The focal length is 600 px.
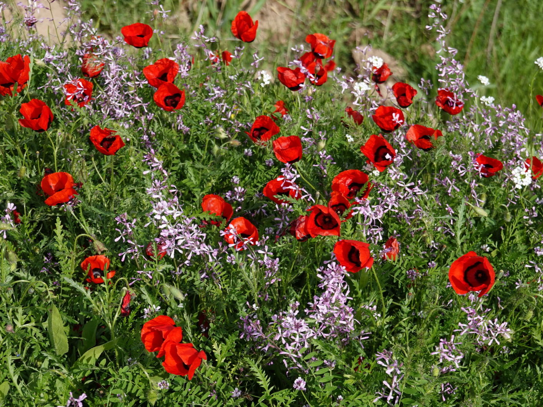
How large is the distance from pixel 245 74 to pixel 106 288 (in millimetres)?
1747

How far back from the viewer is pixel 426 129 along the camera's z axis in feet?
8.81

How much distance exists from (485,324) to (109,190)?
66.8 inches

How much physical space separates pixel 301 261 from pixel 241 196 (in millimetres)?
550

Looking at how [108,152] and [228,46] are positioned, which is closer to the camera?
[108,152]

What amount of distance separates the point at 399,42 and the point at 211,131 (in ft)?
10.5

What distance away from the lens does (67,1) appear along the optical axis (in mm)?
4067

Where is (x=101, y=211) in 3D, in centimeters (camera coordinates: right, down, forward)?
(-67, 3, 239)

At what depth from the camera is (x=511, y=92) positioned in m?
5.04

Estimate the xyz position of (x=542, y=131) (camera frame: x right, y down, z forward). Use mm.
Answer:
(1822, -485, 4027)

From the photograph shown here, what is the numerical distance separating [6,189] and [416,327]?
1.84m

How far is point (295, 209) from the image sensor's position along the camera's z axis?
2426 mm

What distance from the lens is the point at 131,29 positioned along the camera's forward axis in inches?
115

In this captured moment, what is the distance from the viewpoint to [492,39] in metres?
5.28

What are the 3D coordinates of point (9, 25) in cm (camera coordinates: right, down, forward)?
(-153, -104, 356)

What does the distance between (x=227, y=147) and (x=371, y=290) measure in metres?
1.06

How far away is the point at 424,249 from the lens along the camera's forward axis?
8.68ft

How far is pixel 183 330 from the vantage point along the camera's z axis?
2282 millimetres

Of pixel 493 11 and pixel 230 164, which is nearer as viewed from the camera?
pixel 230 164

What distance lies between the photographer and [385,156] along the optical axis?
96.7 inches

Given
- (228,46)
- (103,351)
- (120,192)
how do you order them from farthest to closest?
(228,46), (120,192), (103,351)

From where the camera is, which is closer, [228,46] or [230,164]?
[230,164]

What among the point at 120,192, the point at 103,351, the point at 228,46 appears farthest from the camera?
the point at 228,46
